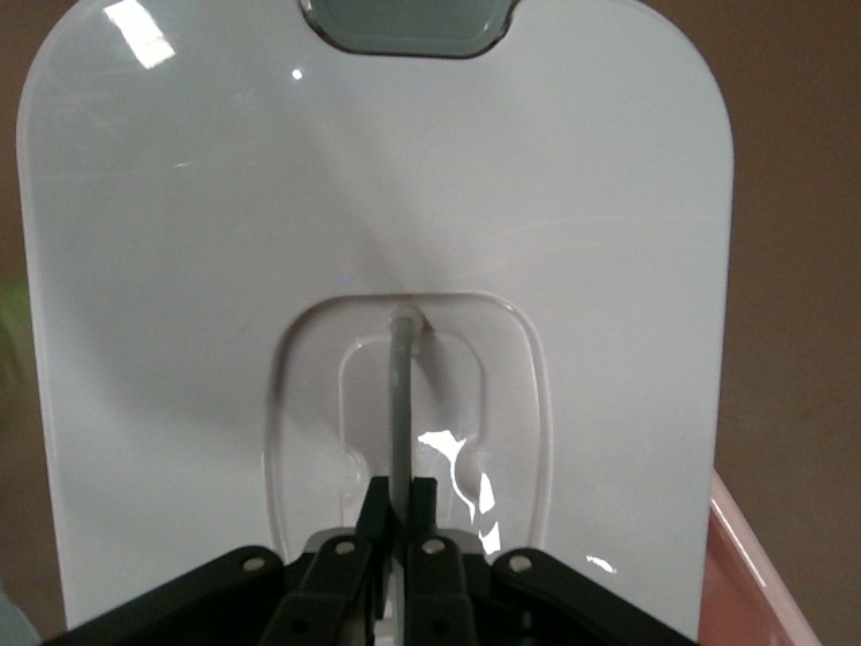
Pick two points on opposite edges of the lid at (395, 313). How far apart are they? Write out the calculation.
Real size ≈ 22.9 cm
Endpoints: (32, 308), (722, 319)
Size in the image = √((722 − 32)² + (319 − 308)²) = 690 px
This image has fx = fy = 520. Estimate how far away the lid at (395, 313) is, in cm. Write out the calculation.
Depth = focal length × real size ÷ size in the image = 520 × 22.9 ÷ 690 = 17.3 cm
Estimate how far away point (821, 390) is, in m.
0.40
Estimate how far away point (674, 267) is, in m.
0.18
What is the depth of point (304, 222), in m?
0.17
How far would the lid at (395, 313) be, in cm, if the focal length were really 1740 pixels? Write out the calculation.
Depth = focal length × real size ÷ size in the image = 1740 × 22.9 ÷ 690 = 57.7 cm
